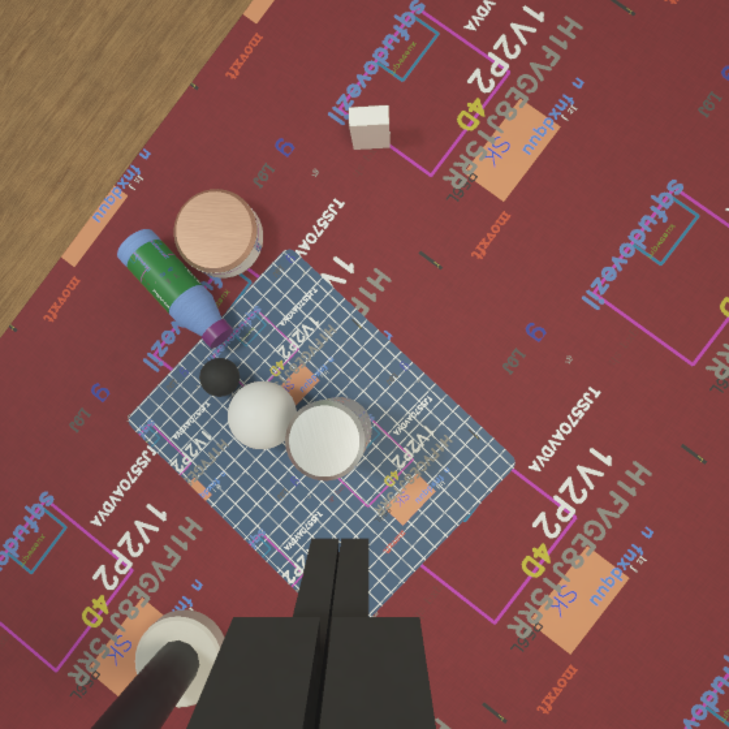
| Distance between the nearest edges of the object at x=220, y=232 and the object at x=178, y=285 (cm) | 0.5 |
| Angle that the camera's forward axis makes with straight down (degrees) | 4 |
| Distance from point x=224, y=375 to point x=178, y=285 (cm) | 9.9 |
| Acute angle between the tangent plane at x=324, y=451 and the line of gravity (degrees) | 90 |
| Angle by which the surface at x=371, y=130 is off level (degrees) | 89 |
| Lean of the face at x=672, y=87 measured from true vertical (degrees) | 90 |
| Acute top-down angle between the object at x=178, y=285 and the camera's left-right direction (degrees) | 47 |
